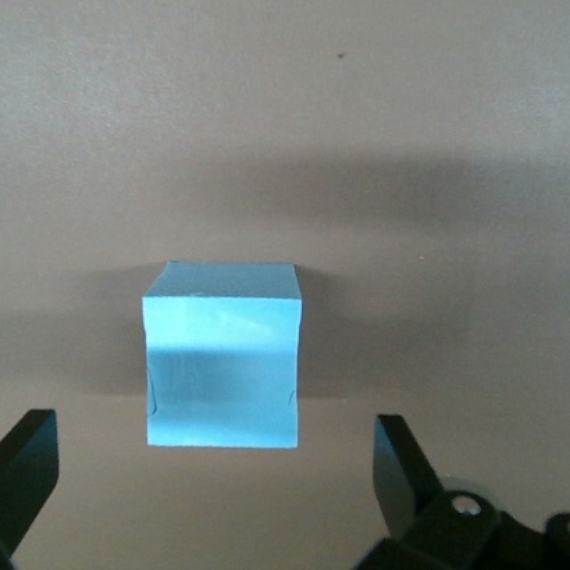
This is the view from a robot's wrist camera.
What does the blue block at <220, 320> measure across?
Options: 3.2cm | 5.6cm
5.6cm
